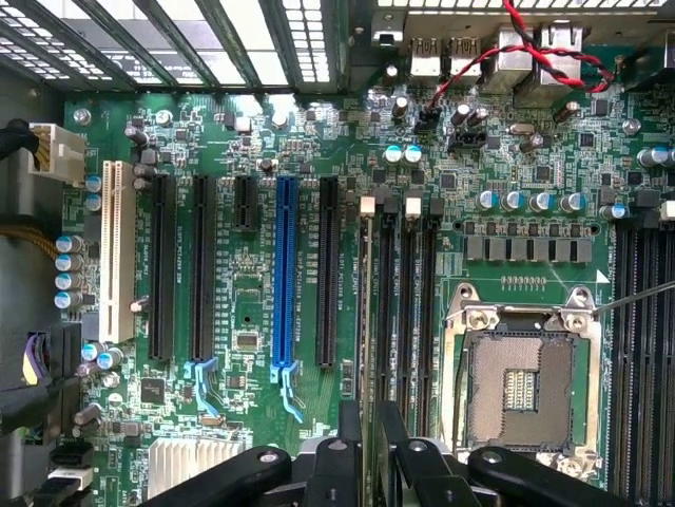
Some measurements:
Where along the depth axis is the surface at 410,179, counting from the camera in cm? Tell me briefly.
The camera sees the surface at 410,179 at a depth of 20.4 cm.

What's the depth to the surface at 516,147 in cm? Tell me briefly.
The surface at 516,147 lies at roughly 20.2 cm from the camera.

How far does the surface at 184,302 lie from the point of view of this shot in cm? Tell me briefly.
The surface at 184,302 has a depth from the camera of 20.7 cm.

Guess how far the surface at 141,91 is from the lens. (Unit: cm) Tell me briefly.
In this image, the depth of the surface at 141,91 is roughly 20.7 cm.

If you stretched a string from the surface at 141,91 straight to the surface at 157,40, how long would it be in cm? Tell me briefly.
Taking depth into account, the surface at 141,91 and the surface at 157,40 are 5.5 cm apart.

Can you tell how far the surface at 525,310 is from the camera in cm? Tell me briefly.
The camera is separated from the surface at 525,310 by 19.7 cm.

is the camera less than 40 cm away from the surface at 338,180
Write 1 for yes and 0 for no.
1

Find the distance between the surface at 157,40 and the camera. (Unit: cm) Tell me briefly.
The distance between the lens and the surface at 157,40 is 16.1 cm.

